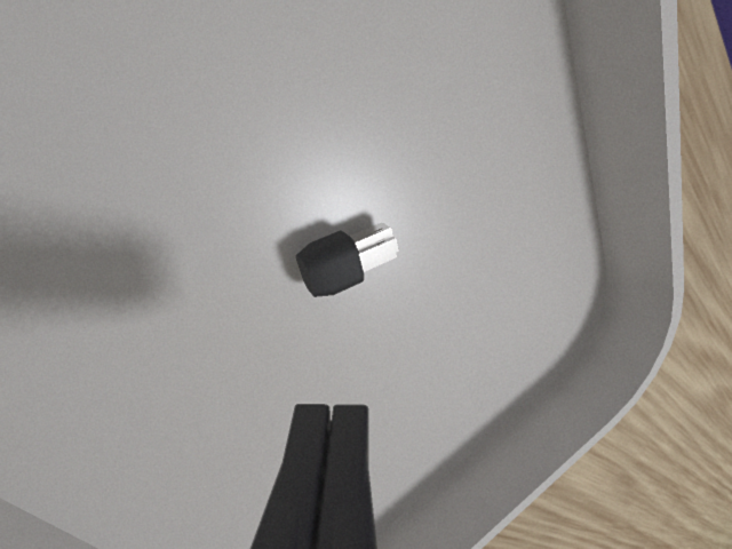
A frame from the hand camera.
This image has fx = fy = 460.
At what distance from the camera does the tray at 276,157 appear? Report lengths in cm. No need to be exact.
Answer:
14cm.
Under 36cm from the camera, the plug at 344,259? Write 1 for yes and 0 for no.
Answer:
1
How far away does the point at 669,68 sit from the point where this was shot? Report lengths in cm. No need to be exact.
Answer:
15cm.
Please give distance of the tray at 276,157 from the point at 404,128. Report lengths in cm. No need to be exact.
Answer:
5cm.
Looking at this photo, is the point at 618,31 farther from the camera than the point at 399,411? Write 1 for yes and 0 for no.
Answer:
0
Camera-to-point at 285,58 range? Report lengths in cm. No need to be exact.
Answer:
13cm.
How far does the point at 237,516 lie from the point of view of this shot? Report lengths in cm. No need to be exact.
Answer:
19cm.
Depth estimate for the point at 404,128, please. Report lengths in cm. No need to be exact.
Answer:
16cm.
